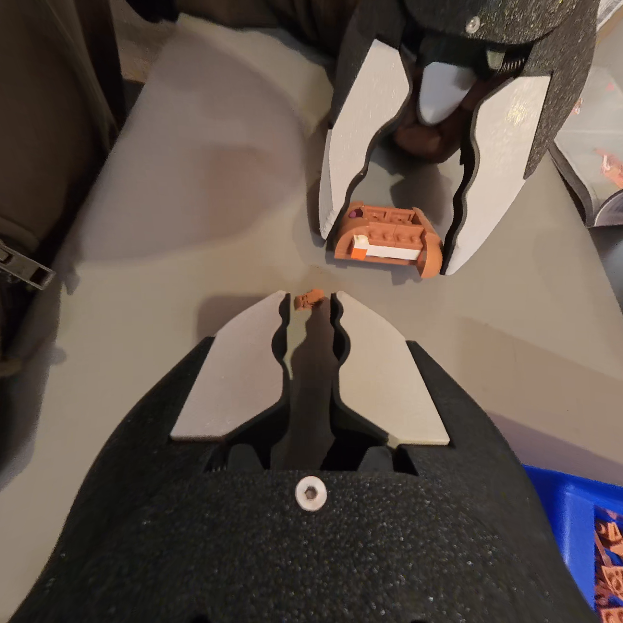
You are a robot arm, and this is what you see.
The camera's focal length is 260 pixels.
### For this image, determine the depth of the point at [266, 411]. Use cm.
~6.9 centimeters

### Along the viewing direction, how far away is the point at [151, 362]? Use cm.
~14.2 centimeters

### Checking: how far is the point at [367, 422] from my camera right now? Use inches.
~2.6 inches

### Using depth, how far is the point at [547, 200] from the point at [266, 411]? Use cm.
~29.2 centimeters

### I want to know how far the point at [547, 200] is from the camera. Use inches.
~8.9 inches

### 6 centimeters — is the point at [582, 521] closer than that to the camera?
nope

